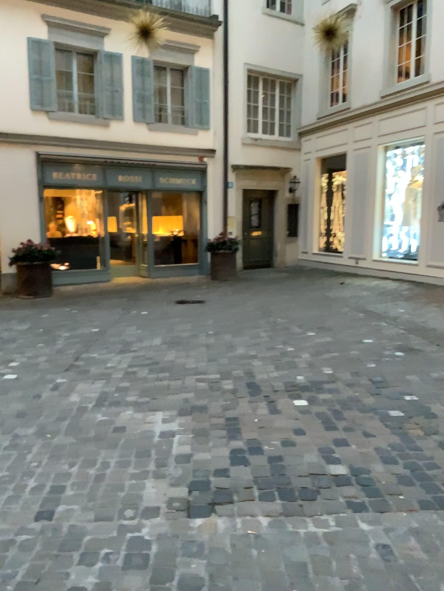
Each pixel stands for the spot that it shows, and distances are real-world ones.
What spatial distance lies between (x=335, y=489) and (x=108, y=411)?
5.44 ft

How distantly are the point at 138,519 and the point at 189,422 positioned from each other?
1046 mm

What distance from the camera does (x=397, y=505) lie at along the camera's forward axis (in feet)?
7.65

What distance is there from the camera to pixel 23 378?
412 centimetres

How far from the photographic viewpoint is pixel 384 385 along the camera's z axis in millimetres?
3840

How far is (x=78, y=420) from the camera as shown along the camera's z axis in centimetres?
327

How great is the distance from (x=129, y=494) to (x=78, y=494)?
25 centimetres

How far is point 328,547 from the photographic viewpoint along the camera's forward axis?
6.67 ft

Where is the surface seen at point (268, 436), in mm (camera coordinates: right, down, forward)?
(291, 909, 3045)

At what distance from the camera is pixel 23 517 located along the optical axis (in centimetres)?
225

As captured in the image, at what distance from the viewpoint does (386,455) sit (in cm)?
280

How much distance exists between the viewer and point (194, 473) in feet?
8.58

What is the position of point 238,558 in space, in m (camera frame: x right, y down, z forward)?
(0.07, 1.08, 1.97)

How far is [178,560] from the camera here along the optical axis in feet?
6.41

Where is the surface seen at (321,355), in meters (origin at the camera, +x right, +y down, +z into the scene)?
(0.94, 0.63, 4.65)

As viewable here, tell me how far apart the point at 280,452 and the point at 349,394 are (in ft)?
3.46
